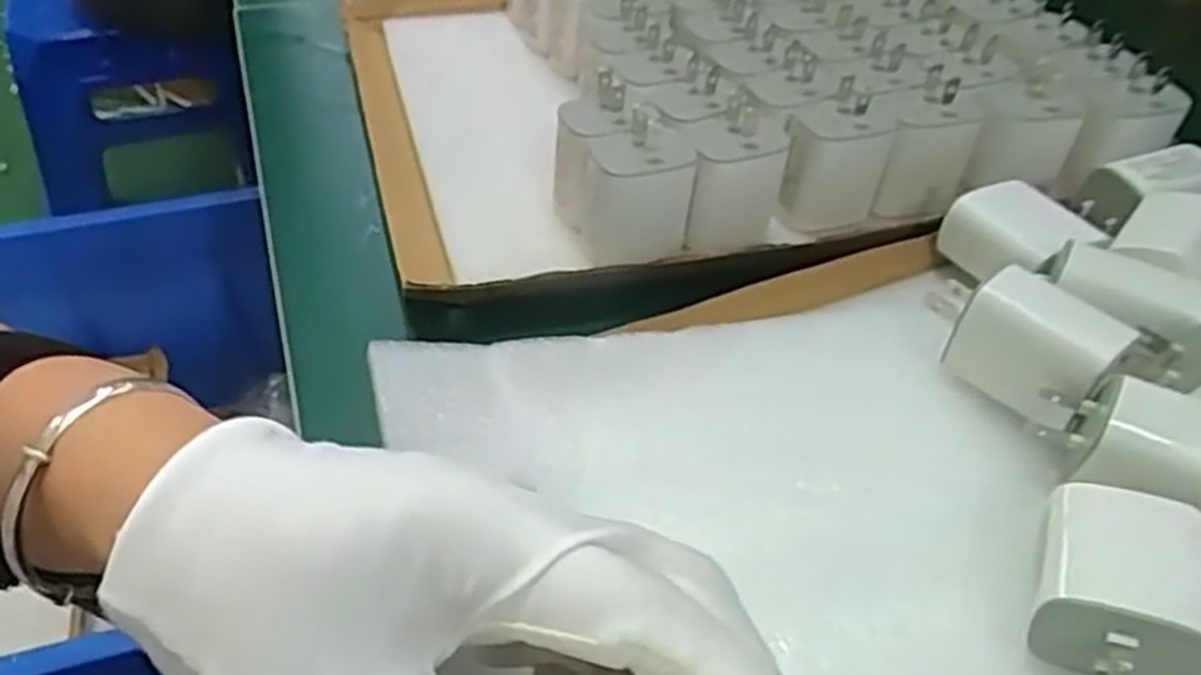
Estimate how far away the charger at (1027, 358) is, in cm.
32.4
